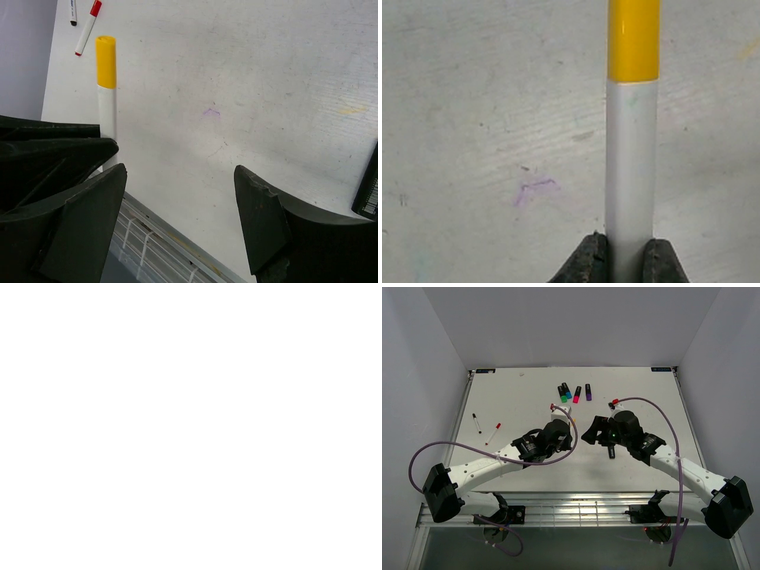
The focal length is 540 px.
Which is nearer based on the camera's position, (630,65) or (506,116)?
(630,65)

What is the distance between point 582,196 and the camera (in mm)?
310

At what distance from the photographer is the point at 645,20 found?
12.4 cm

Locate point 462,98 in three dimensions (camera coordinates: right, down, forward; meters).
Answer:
(-0.059, -0.023, 0.313)

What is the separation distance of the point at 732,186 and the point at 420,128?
0.18 meters

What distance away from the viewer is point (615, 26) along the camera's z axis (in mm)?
126

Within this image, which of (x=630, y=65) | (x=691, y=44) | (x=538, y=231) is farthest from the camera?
(x=691, y=44)

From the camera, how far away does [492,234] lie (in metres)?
0.30

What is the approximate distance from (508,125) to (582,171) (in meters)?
0.05

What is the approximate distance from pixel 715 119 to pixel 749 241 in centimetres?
7.8

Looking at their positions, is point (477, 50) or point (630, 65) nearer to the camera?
point (630, 65)

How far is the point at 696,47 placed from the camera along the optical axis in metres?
0.33

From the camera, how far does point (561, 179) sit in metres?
0.31

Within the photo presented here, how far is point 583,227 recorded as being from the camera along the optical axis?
308mm

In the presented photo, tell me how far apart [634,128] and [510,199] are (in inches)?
7.40

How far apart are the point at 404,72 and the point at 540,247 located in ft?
0.40

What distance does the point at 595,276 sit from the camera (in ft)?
0.37

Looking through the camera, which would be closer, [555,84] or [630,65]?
[630,65]

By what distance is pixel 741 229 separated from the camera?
1.033ft

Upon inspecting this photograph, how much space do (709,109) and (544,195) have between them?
0.368 feet

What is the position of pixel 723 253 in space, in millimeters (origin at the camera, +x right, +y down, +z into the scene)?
(92, 67, 312)

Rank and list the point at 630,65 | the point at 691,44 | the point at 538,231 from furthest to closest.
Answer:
1. the point at 691,44
2. the point at 538,231
3. the point at 630,65

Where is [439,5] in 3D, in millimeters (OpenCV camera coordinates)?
(-71, -75, 319)
